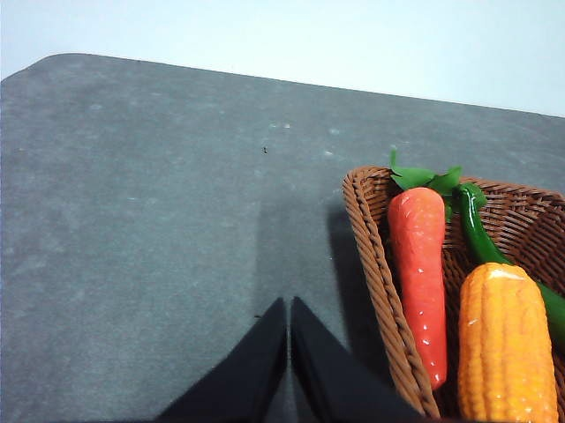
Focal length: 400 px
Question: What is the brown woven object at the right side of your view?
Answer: It is a basket.

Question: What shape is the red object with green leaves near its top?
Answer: It is long and roughly cylindrical, tapering a little towards one end.

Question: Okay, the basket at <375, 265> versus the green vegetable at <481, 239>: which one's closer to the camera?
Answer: basket

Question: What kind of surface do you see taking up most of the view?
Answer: It is a flat, dark grey surface with a slightly speckled look, like a tabletop.

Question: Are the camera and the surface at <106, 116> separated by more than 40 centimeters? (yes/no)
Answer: yes

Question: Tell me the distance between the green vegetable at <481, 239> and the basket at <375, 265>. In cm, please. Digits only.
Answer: 12.5

